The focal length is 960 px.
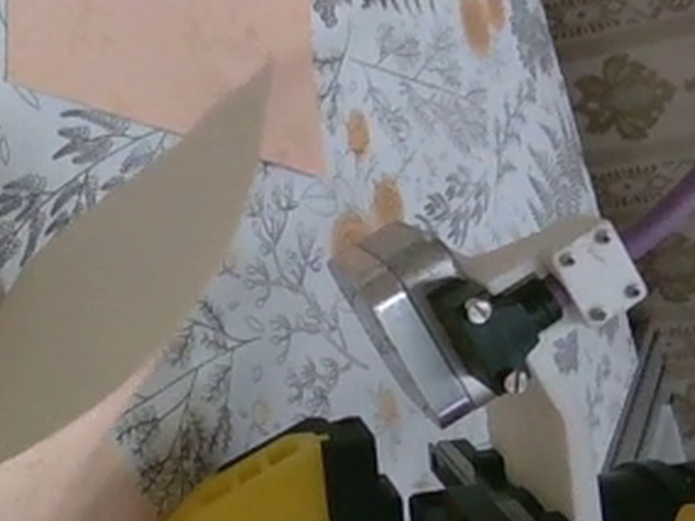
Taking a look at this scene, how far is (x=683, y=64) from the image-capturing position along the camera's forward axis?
71.9cm

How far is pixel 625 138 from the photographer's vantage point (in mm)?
758

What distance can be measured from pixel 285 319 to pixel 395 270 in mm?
146

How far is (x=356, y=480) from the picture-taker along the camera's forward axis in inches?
11.22

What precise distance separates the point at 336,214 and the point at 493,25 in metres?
0.244

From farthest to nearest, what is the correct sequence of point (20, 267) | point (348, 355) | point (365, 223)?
1. point (365, 223)
2. point (348, 355)
3. point (20, 267)

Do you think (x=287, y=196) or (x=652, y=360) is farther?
(x=652, y=360)

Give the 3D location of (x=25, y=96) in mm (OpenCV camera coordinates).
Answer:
(-90, -46, 256)

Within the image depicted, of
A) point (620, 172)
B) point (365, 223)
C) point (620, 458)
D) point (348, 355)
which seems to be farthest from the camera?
point (620, 172)

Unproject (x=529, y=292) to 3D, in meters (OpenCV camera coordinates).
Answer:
(0.038, 0.006, 0.208)

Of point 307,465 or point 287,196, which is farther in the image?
point 287,196

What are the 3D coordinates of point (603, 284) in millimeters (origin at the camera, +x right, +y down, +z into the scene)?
(53, 5, 210)

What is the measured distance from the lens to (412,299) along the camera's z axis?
0.695 ft

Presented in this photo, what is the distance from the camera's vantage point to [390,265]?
22.0cm

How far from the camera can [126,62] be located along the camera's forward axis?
0.295m

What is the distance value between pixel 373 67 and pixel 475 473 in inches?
9.33

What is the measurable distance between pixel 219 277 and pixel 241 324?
19mm

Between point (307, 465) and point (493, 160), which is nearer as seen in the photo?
point (307, 465)

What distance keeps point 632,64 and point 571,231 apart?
562 millimetres

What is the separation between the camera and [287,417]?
351 mm

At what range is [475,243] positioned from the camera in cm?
52.4

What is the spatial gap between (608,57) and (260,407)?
0.501 metres

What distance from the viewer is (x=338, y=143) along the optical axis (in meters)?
0.408
